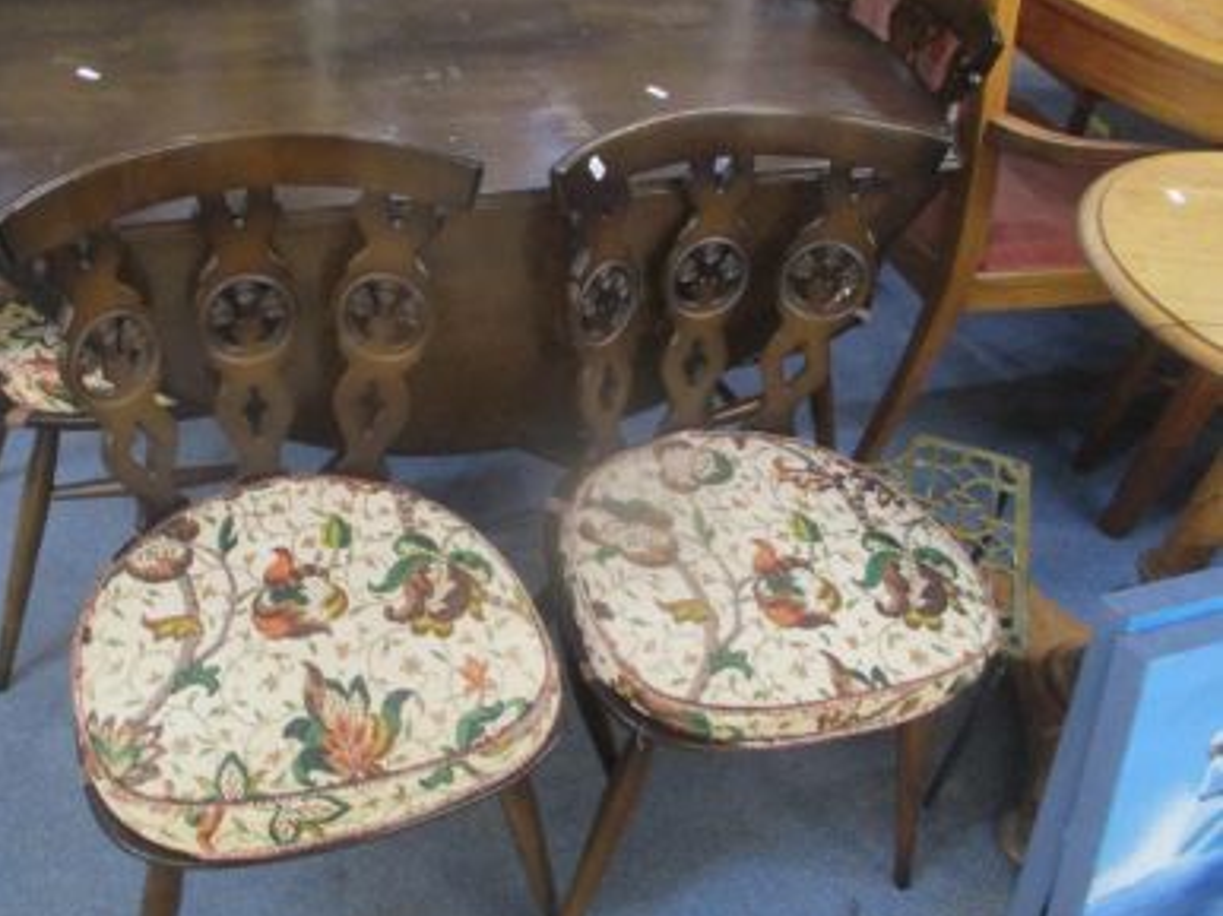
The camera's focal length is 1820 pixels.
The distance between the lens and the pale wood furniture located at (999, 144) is 2.13 meters.
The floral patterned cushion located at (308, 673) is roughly 0.42 meters across.
